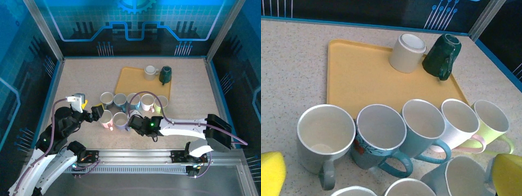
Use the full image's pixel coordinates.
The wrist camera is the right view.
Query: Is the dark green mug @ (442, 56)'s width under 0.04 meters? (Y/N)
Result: N
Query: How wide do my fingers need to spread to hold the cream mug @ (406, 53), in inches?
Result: I'd say 3.2 inches.
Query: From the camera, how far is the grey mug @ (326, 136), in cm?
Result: Roughly 35.4 centimeters.
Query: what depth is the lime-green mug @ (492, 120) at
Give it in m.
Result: I'd say 0.464 meters.
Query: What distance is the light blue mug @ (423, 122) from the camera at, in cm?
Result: It's roughly 41.1 centimeters from the lens.
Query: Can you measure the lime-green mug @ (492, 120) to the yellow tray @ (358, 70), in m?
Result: Best guess: 0.336 meters.
